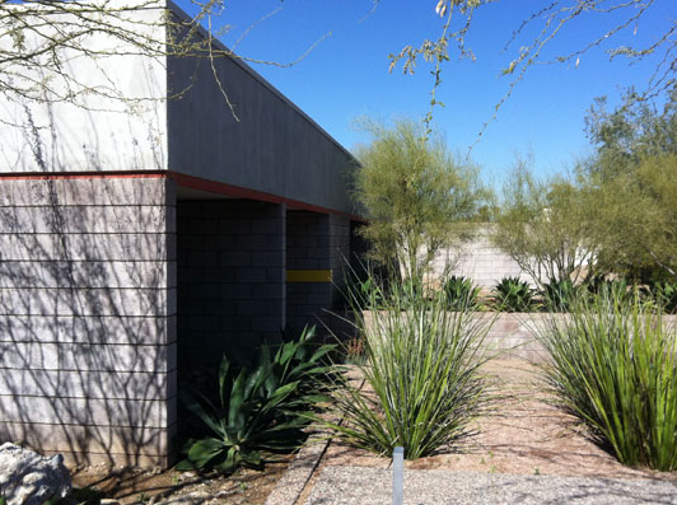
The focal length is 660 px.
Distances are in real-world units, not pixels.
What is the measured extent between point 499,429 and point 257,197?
4.06 metres

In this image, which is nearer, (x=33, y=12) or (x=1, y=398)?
(x=33, y=12)

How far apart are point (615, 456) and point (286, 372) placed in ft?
11.4

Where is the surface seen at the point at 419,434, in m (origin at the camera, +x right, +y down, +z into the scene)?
(0.65, 1.47, 5.38)

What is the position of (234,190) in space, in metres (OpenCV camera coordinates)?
(-1.17, -0.71, 7.49)

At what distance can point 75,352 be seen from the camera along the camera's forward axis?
6083mm

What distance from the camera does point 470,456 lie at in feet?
17.9

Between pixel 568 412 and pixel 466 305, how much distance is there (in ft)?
5.47

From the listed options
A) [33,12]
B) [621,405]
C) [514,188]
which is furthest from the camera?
[514,188]

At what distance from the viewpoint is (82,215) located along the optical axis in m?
6.05

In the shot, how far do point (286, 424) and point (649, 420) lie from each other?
3.11 metres

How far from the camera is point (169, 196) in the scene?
595 cm

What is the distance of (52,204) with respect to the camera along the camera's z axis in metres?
6.08

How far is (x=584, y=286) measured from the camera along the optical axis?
7.25m

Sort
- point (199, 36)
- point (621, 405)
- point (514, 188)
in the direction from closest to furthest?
point (621, 405) < point (199, 36) < point (514, 188)

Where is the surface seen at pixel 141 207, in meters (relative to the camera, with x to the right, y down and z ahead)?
(-1.75, -0.40, 5.91)

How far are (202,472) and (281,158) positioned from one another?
4867mm

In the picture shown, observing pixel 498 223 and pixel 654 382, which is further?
pixel 498 223

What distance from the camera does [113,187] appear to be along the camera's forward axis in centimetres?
594

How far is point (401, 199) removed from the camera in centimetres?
1542

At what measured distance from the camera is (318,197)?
1196 centimetres

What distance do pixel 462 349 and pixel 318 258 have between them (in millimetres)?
6673
